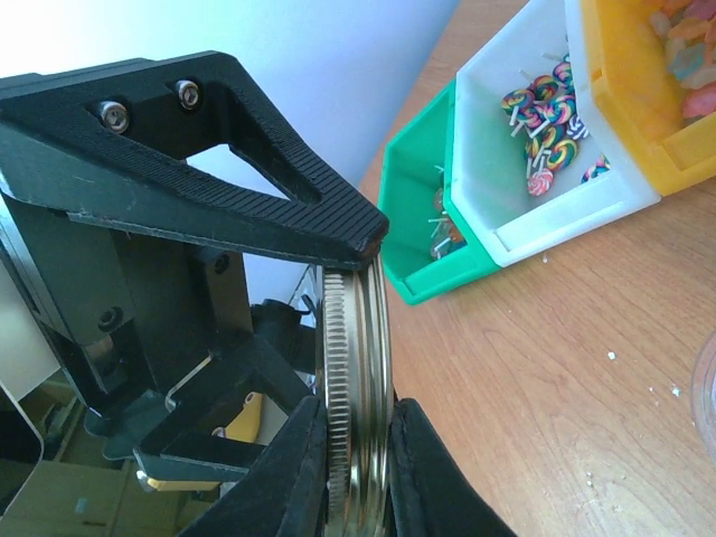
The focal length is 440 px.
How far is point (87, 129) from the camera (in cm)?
8.8
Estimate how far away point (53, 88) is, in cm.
9.1
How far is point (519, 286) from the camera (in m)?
0.356
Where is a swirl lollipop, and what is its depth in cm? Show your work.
Location: (565, 151)
Endpoints: (555, 171), (570, 140)
Size in pixels = sqrt((570 - 555)^2 + (171 - 140)^2) = 34 px
True size ≈ 2.6 cm
Distance from the camera = focal length * true size / size in pixels = 440 * 2.6 / 34 = 33.6 cm
